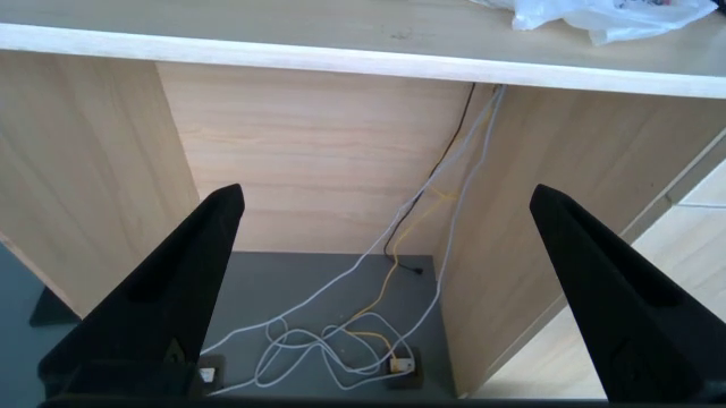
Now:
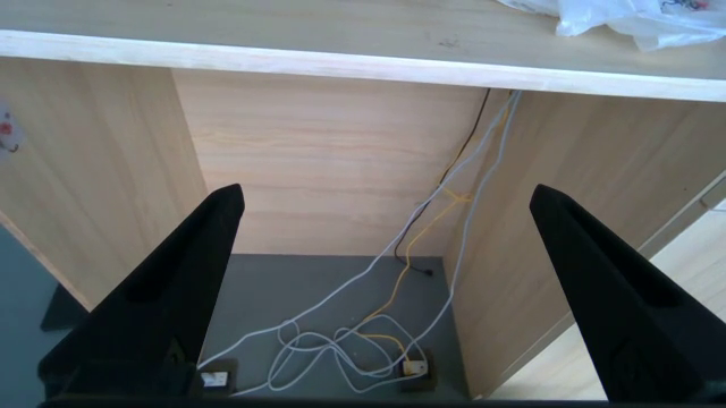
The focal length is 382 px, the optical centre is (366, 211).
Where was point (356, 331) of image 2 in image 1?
[344, 328]
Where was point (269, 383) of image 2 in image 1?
[256, 380]
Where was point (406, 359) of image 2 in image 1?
[393, 357]
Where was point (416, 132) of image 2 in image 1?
[402, 129]
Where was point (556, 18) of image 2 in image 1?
[512, 12]
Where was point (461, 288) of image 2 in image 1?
[448, 286]
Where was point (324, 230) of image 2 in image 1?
[314, 228]
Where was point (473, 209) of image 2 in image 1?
[460, 207]
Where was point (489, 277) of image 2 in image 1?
[474, 274]
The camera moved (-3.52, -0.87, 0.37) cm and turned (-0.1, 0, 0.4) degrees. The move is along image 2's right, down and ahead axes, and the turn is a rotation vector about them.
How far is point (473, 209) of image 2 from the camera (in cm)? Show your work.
In image 1: (460, 207)
Lens distortion: small
With the camera's turn undone = (460, 207) rotated by (0.1, 0, -0.4) degrees = (460, 206)
Shift in x = 460 - 473 = -13 px
Pixels from centre = 460 - 366 = 94 px
Depth = (focal length * move right - pixels from centre * move ahead) / shift = (382 * (-3.52) - 94 * 0.37) / (-13) = (-1344.64 - 34.78) / (-13) = -1379.42 / (-13) = 106.1 cm
